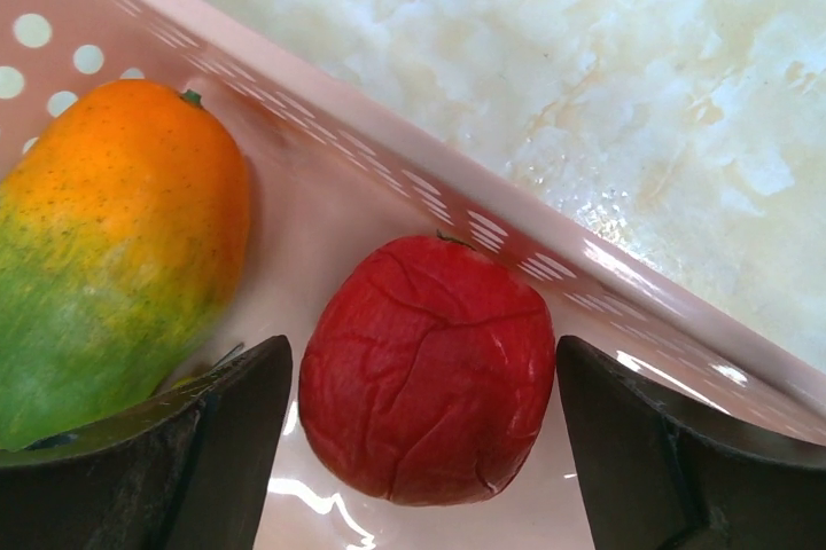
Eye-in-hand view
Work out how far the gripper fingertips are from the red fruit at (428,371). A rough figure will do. 5 centimetres
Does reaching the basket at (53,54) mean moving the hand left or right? left
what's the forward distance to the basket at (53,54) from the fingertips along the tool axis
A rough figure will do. 4 centimetres
